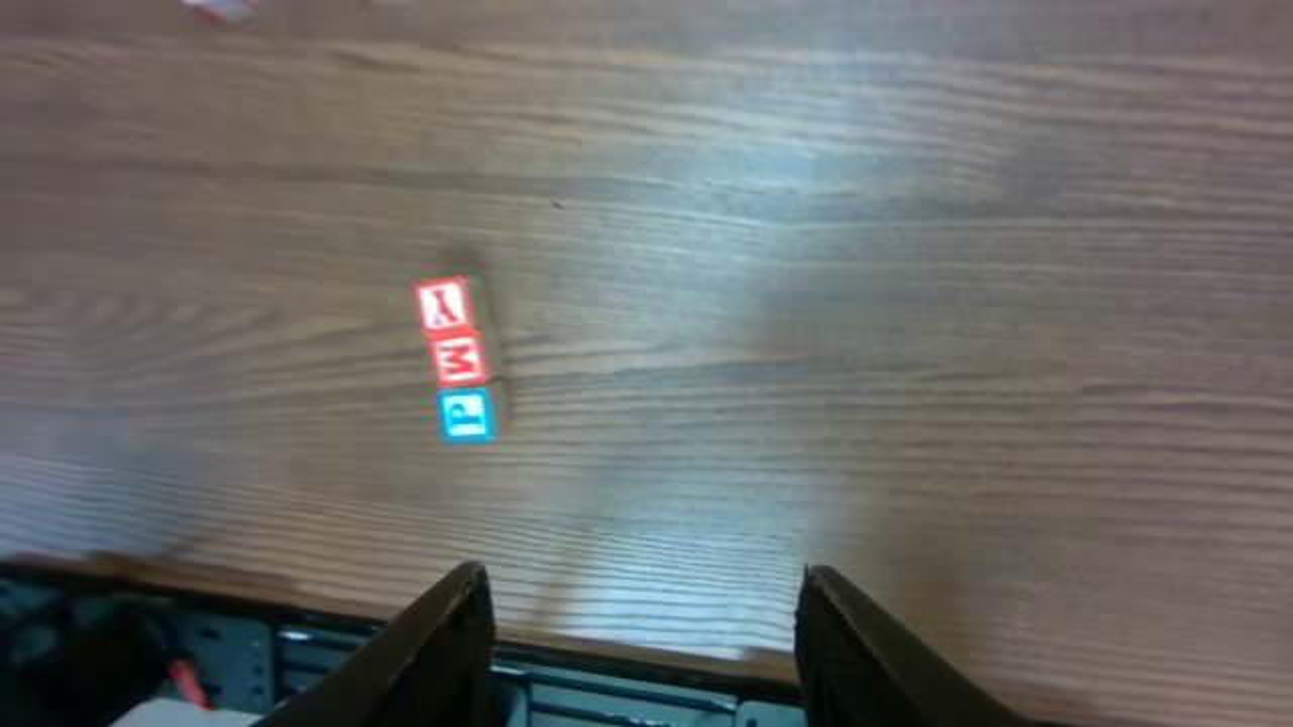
grip width for the blue block: 3.2 centimeters.
